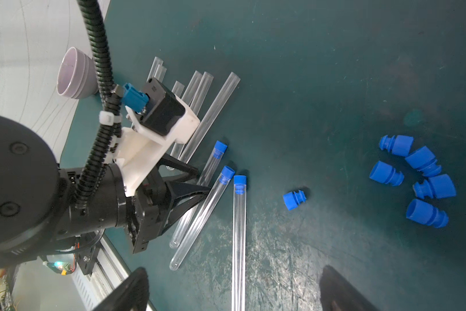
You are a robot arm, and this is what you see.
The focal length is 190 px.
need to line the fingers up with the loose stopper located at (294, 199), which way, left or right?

Right

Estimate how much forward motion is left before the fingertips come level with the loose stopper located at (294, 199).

Around 105mm

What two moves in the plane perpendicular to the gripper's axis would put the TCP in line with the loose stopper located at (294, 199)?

64mm to the right; 29mm down

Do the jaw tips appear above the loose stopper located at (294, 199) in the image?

No

